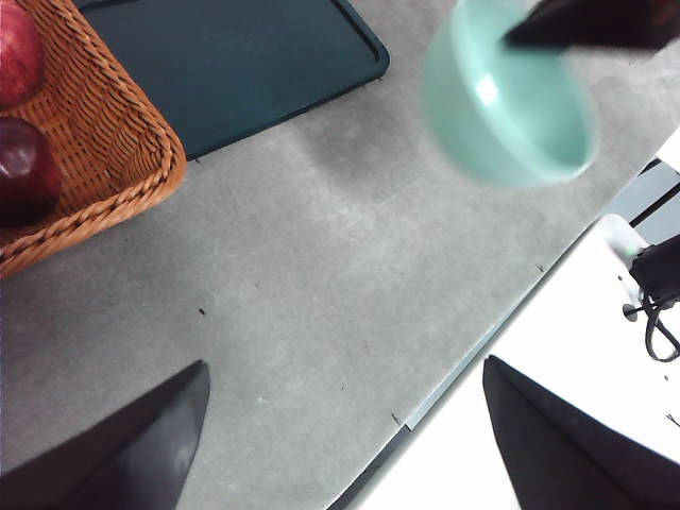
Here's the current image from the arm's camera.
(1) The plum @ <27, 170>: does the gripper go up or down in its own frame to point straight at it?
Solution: For pointing at the plum @ <27, 170>, the required vertical shift in the gripper's frame is up.
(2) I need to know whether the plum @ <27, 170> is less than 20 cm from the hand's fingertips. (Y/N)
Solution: N
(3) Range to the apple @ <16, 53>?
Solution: About 28.5 cm from the camera.
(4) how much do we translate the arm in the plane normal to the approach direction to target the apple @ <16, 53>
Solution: 19.8 cm to the left and 8.3 cm up, roughly.
